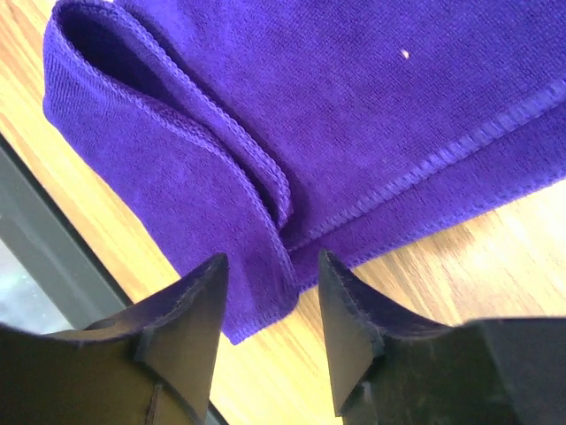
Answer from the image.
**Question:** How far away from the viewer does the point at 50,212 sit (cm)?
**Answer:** Its depth is about 29.0 cm.

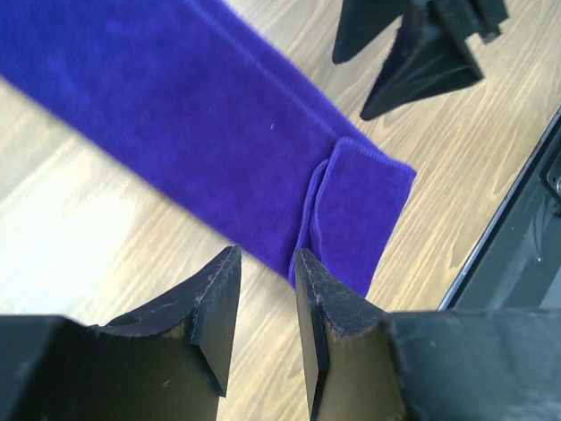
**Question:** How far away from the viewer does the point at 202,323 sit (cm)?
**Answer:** Its depth is about 7.6 cm.

